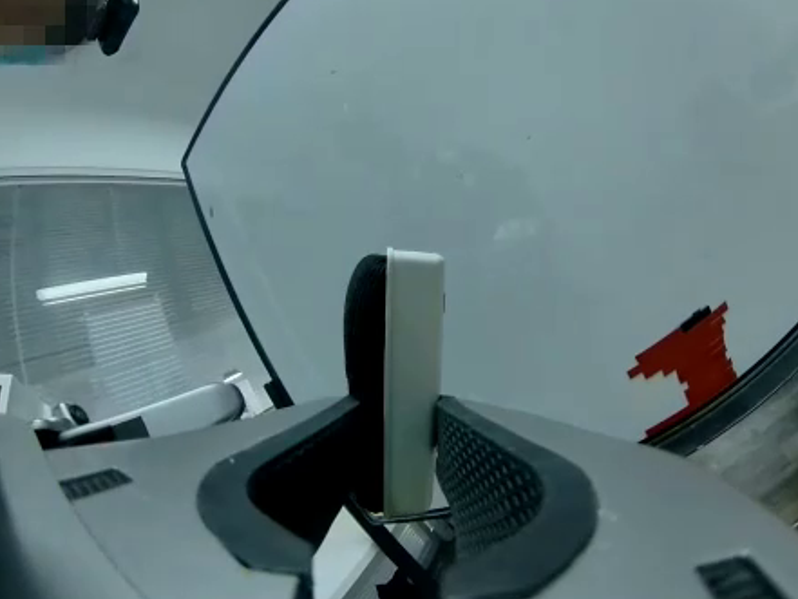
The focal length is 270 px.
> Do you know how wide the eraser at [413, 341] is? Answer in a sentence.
A gripper closing on the eraser at [413, 341] needs an opening of about 2.2 centimetres.
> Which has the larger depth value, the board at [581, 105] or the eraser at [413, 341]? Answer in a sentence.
For the board at [581, 105] versus the eraser at [413, 341], the deeper object is the board.
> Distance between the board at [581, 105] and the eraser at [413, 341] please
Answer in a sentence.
The board at [581, 105] and the eraser at [413, 341] sit about 25.8 centimetres from each other.
